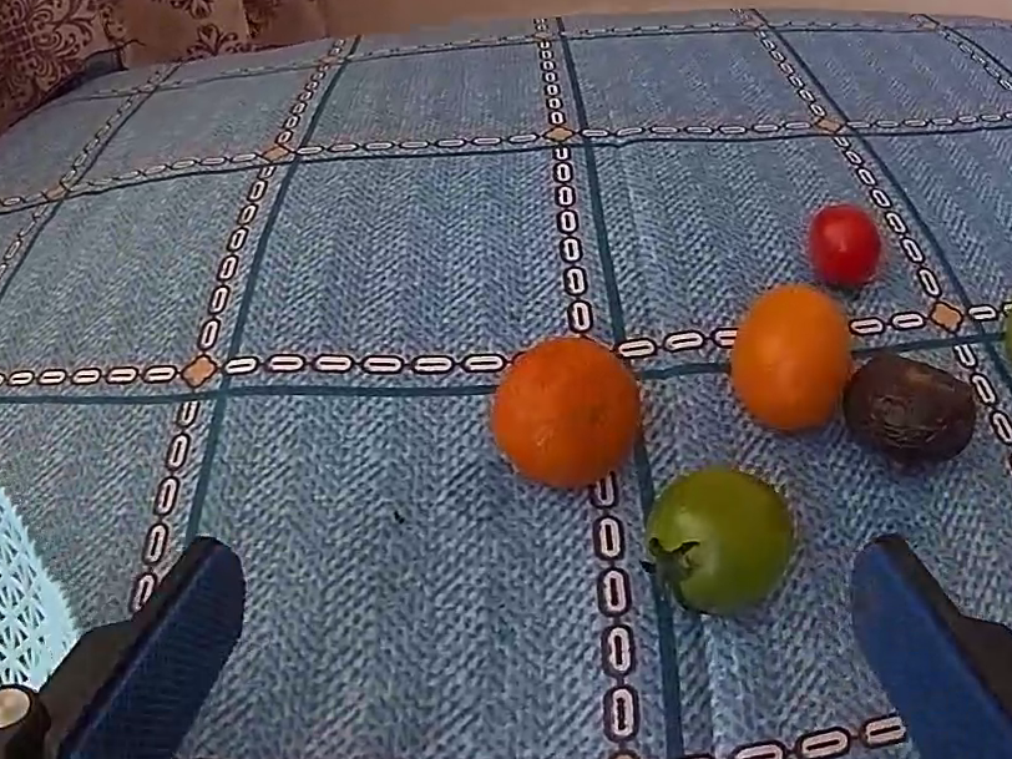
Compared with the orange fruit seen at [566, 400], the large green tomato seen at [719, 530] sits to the right in the photo.
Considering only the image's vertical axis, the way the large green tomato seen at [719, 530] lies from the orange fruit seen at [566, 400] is down.
